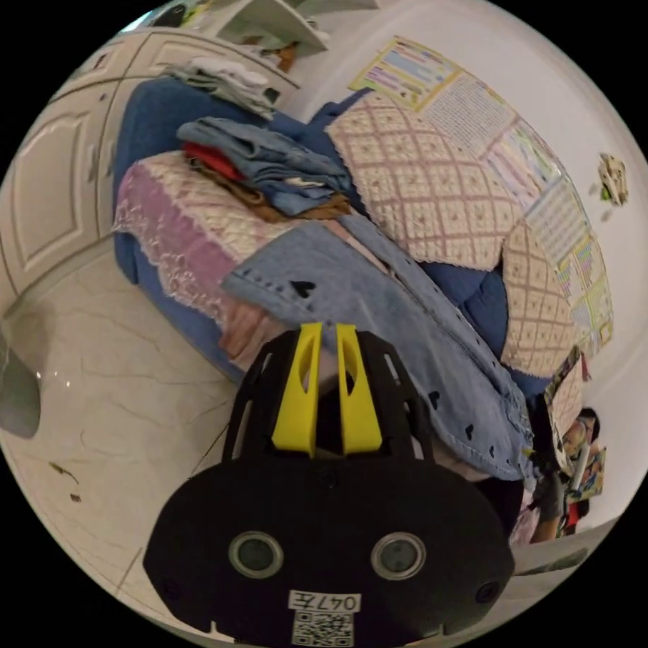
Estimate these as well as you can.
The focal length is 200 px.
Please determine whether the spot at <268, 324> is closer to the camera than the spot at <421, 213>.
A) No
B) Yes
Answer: B
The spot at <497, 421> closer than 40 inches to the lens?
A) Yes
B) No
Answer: A
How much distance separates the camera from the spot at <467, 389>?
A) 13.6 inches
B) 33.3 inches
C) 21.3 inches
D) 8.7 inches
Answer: C
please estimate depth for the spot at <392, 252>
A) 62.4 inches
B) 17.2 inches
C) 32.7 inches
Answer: C
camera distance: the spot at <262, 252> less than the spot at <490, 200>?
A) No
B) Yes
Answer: B
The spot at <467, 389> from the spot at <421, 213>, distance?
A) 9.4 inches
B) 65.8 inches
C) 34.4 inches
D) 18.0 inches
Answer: C
